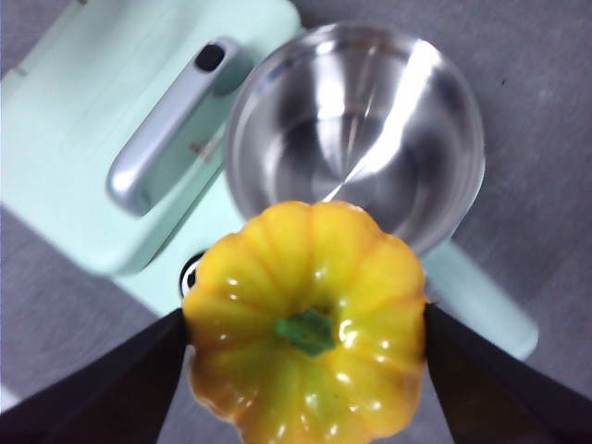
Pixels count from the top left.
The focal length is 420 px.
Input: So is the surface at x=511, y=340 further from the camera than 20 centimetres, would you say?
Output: Yes.
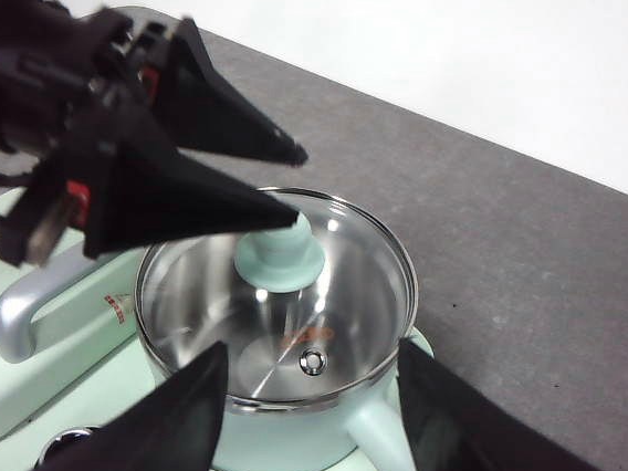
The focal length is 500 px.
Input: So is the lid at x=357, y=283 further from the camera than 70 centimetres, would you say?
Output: No.
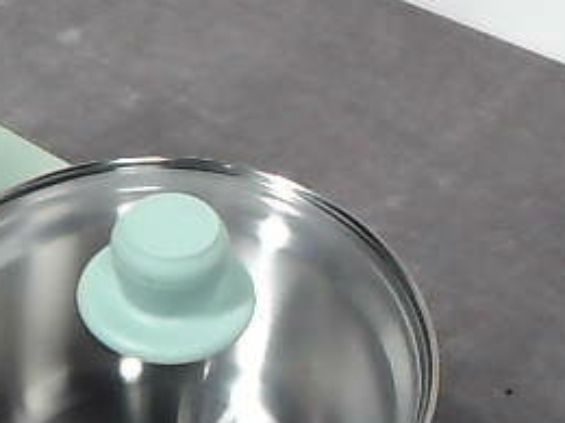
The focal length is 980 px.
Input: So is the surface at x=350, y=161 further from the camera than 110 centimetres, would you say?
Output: No.
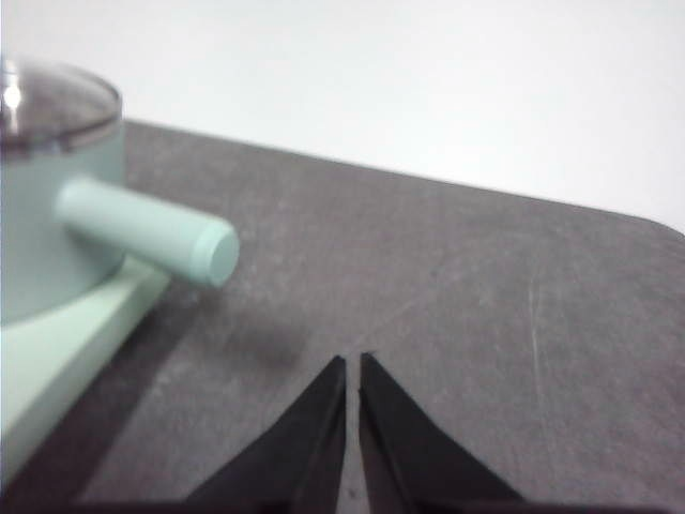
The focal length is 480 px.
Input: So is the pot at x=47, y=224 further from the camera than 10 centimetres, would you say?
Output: Yes.
